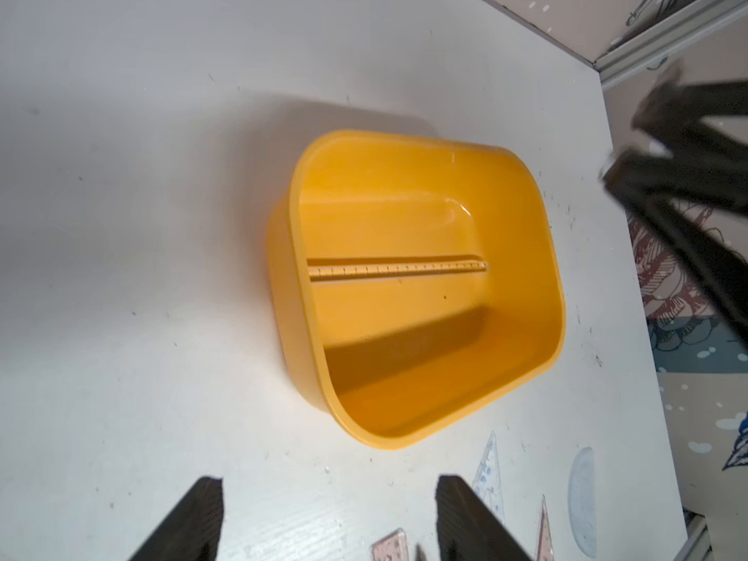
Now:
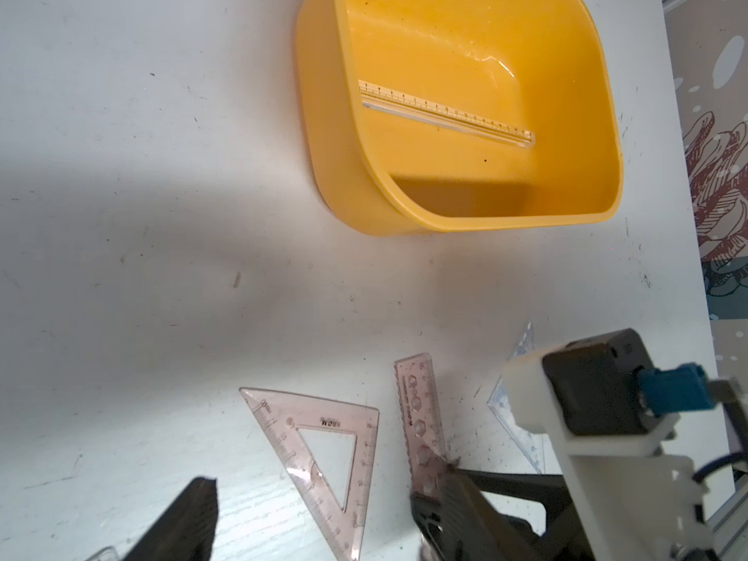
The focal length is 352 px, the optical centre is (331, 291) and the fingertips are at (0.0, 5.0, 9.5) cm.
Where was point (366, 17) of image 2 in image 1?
[330, 199]
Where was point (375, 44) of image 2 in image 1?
[339, 219]
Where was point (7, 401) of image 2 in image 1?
out of view
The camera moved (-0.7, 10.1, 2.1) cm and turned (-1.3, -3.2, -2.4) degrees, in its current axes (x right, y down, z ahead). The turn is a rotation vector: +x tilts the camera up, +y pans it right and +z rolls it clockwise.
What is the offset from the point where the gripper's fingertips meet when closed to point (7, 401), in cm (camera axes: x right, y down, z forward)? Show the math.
Same point in image 1: out of view, so can't triangulate
Depth ≈ 13.3 cm
Right of the camera ≈ -12.3 cm
Down from the camera ≈ 3.9 cm
Offset = (right, down, depth) - fingertips = (-12.3, 3.9, 13.3) - (0.0, 5.0, 9.5) = (-12.3, -1.1, 3.8) cm
Between the fingers? no
